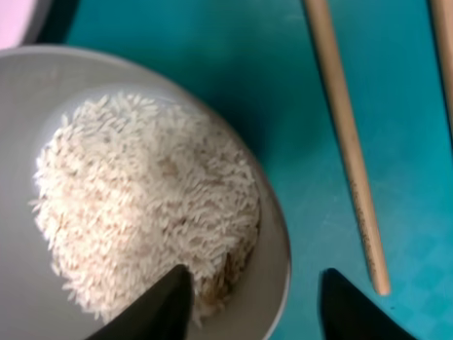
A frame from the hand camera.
[INFO] Own-frame vertical end effector shift toward the bowl seen at [13, 89]: up
[INFO] the bowl seen at [13, 89] distance from lens: 8.8 centimeters
[INFO] the bowl seen at [13, 89] left/right from fingers: left 6.8 centimeters
